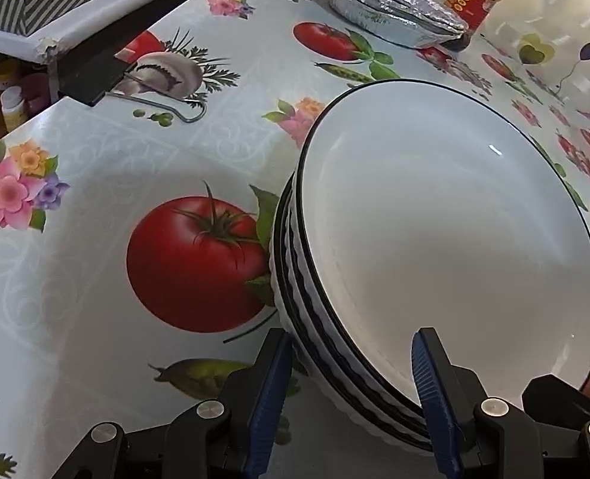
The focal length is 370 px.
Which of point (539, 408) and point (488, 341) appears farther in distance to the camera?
point (488, 341)

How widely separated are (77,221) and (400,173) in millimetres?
157

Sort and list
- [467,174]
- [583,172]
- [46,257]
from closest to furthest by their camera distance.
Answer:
1. [46,257]
2. [467,174]
3. [583,172]

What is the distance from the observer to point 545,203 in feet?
0.59

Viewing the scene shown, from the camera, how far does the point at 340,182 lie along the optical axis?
0.516 feet

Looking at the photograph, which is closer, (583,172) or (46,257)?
(46,257)

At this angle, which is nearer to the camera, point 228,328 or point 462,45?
point 228,328

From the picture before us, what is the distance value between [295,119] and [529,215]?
15.9 centimetres

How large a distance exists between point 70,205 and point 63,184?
14mm

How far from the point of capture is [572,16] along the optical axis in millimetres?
417

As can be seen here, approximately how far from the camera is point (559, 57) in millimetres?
494

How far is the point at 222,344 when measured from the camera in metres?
0.14

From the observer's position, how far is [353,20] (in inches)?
13.57

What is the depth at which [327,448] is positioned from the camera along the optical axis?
13.1cm

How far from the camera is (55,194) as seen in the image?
15.1 cm

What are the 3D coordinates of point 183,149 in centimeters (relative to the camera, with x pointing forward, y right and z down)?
(19.0, -6.1, -4.8)

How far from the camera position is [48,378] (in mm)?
110

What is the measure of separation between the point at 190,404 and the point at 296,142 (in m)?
0.16

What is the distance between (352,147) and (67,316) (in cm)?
14.3

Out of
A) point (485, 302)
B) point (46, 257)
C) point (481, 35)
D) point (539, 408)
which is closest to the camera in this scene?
point (539, 408)

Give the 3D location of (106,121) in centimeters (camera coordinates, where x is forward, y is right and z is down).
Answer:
(18.4, -11.0, -6.6)

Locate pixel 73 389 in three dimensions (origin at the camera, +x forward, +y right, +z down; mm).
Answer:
(113, -87, 55)

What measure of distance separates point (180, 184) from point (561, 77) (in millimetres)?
726
